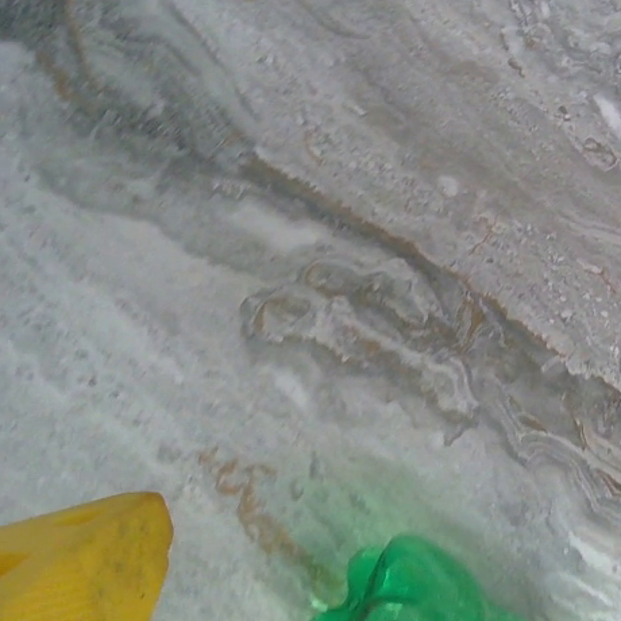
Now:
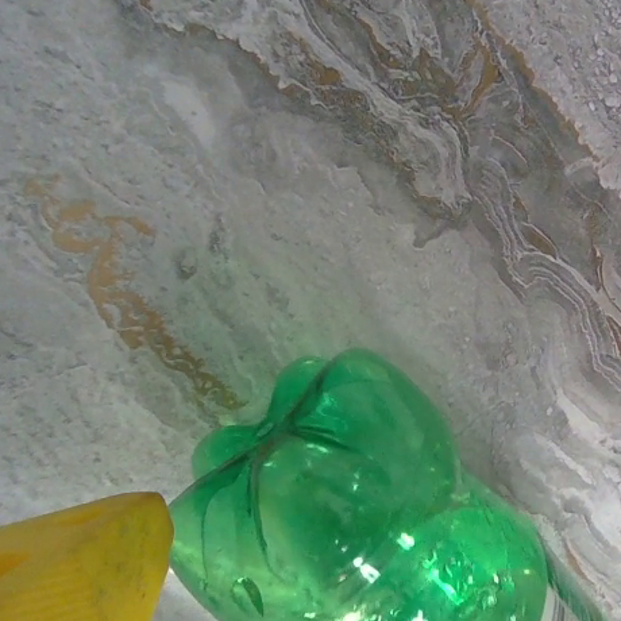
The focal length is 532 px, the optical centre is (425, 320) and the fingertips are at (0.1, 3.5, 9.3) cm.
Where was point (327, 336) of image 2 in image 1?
[394, 521]
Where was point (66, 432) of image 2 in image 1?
out of view
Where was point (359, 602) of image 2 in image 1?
out of view
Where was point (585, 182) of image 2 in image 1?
[558, 374]
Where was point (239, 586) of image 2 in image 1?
out of view
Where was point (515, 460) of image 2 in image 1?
[546, 595]
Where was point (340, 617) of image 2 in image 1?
out of view
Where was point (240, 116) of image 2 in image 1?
[321, 385]
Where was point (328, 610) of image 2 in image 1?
out of view
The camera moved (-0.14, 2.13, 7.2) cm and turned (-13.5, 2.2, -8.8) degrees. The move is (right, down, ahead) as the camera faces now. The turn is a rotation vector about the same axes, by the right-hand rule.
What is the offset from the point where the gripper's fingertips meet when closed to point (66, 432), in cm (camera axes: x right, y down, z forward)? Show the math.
Same point in image 1: out of view, so can't triangulate
Estimated depth ~ 12.4 cm
Right of the camera = (x - centre x) * depth / focal length = (66 - 425) * 12.4 / 532 = -8.4 cm
Down from the camera = (y - centre y) * depth / focal length = (432 - 320) * 12.4 / 532 = 2.6 cm
Offset = (right, down, depth) - fingertips = (-8.4, 2.6, 12.4) - (0.1, 3.5, 9.3) = (-8.5, -0.9, 3.1) cm
Between the fingers? no
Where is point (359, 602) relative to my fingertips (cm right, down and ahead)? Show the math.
Same point in image 1: out of view, so can't triangulate
Estimated depth ~ 11.1 cm
Right of the camera = (x - centre x) * depth / focal length = (359 - 425) * 11.1 / 532 = -1.4 cm
Down from the camera = (y - centre y) * depth / focal length = (602 - 320) * 11.1 / 532 = 5.9 cm
Offset = (right, down, depth) - fingertips = (-1.4, 5.9, 11.1) - (0.1, 3.5, 9.3) = (-1.5, 2.4, 1.8) cm
Between the fingers? no
